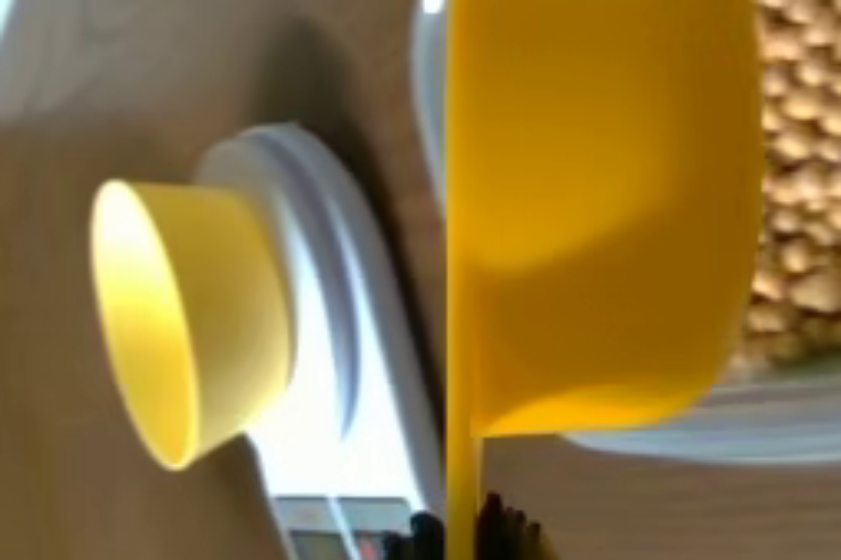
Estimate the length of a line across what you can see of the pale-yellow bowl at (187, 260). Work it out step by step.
Physical size ~ 10.0 cm
Edge pixels: (171, 185), (218, 443)
Size in pixels = sqrt((218 - 171)**2 + (443 - 185)**2) = 262 px
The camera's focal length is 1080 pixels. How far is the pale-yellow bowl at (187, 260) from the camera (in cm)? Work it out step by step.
Depth = focal length * physical size / size in pixels = 1080 * 10.0 / 262 = 41.2 cm
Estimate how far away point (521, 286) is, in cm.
9.5
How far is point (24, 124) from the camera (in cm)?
93.8
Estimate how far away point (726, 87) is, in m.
0.10
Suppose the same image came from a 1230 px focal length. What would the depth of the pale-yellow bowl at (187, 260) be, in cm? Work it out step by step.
Depth = focal length * physical size / size in pixels = 1230 * 10.0 / 262 = 46.9 cm
